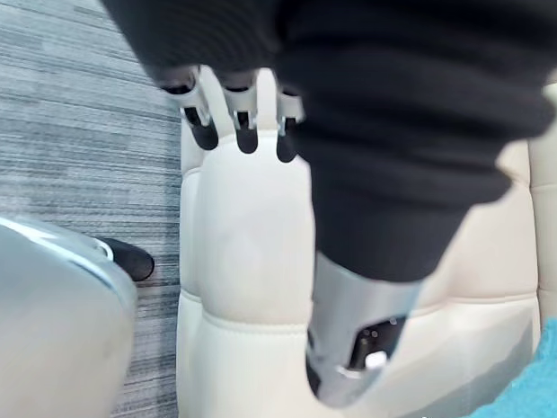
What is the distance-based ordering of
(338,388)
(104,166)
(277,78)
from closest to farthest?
(277,78), (338,388), (104,166)

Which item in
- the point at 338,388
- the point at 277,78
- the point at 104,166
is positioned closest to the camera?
the point at 277,78

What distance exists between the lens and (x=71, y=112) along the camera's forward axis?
50.7 cm

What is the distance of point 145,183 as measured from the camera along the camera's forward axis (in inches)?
21.21

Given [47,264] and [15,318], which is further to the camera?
[47,264]

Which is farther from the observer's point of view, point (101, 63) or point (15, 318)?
point (101, 63)

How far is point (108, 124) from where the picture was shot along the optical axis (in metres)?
0.527

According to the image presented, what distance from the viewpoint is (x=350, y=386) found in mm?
77

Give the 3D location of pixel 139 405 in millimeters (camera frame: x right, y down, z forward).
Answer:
(-258, 365, 497)

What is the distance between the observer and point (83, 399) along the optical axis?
9.1 cm

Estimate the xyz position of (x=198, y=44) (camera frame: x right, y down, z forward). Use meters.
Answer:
(-0.018, -0.037, 0.063)

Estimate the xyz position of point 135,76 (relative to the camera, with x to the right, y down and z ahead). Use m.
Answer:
(-0.285, -0.262, 0.555)

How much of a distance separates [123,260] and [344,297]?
1.629ft

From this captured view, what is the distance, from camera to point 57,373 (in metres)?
0.079

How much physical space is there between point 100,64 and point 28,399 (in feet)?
2.074

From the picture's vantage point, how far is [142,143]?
0.545 meters

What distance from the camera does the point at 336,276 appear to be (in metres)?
0.061

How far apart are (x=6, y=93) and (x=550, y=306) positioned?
0.927m

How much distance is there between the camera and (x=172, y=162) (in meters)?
0.562

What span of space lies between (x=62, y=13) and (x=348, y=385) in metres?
0.742

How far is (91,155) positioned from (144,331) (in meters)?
0.343

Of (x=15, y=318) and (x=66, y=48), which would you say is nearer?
(x=15, y=318)

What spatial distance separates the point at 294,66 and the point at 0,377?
98 millimetres
